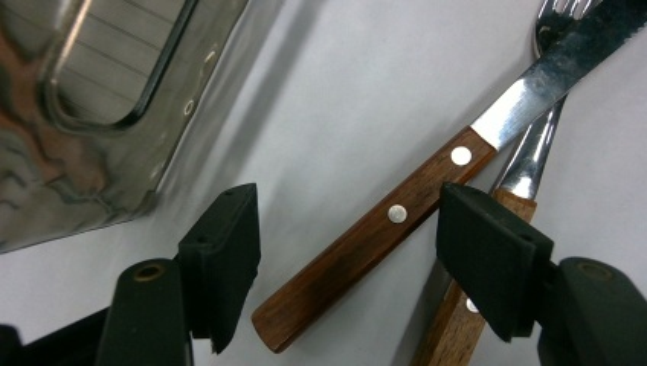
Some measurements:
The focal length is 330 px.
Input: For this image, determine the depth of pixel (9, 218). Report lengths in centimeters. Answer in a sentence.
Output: The camera sees pixel (9, 218) at a depth of 6.4 centimeters.
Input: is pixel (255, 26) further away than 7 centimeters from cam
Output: Yes
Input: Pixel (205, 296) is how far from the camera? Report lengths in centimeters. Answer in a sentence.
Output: The estimated depth of pixel (205, 296) from the camera is 6.7 centimeters.
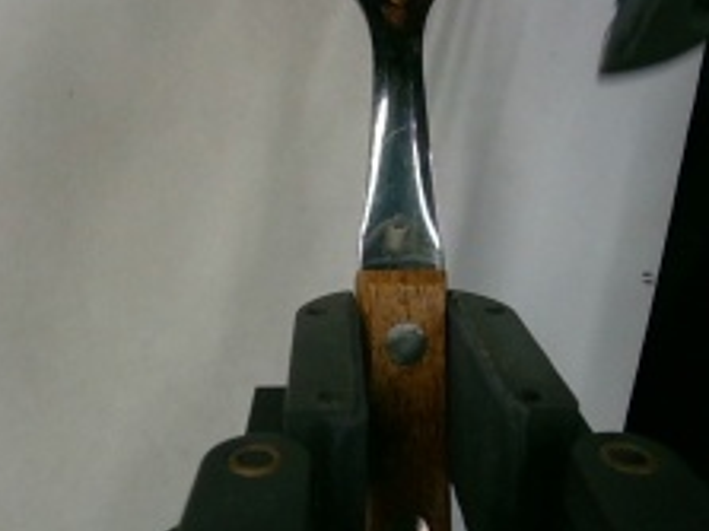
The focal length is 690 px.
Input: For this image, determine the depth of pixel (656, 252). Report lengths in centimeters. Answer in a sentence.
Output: The camera sees pixel (656, 252) at a depth of 15.0 centimeters.
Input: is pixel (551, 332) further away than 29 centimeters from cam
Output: No
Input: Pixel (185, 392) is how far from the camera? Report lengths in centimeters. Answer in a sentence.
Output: The estimated depth of pixel (185, 392) from the camera is 14.8 centimeters.
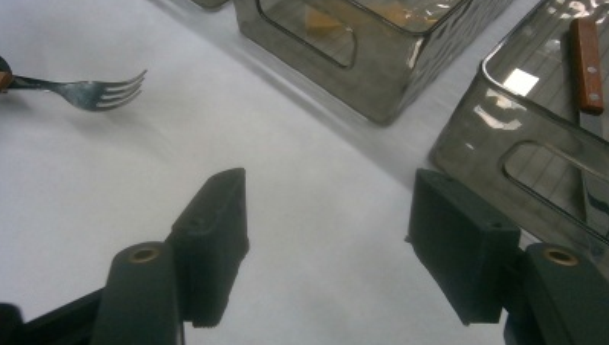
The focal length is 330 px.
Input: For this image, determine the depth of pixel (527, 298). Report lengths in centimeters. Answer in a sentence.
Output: The camera sees pixel (527, 298) at a depth of 6.4 centimeters.
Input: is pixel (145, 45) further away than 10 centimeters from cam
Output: Yes
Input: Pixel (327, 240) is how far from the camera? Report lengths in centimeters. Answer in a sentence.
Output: The estimated depth of pixel (327, 240) from the camera is 18.9 centimeters.
